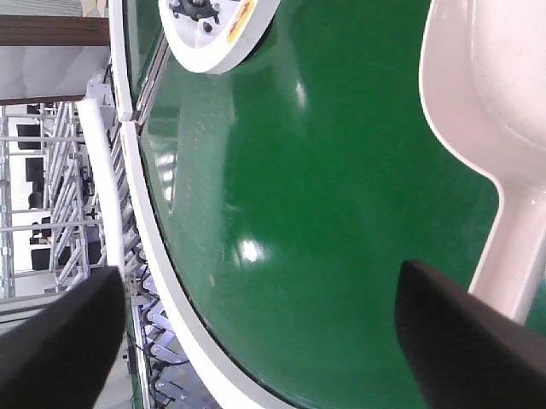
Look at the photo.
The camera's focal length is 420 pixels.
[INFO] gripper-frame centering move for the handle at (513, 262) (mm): 140 right, then 53 down
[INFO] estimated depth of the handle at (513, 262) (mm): 234
